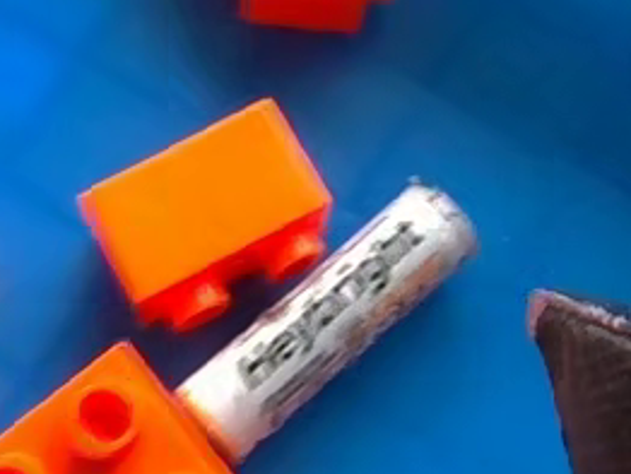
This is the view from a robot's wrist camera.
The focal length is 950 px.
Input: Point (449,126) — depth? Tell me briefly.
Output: The z-distance from the camera to point (449,126) is 0.160 metres.
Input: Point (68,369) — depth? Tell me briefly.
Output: The z-distance from the camera to point (68,369) is 0.143 metres.
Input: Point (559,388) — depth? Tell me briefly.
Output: The z-distance from the camera to point (559,388) is 0.104 metres.
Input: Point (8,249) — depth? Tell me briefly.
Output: The z-distance from the camera to point (8,249) is 0.148 metres.
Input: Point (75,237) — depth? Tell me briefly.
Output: The z-distance from the camera to point (75,237) is 0.150 metres.
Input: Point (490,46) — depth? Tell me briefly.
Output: The z-distance from the camera to point (490,46) is 0.164 metres.
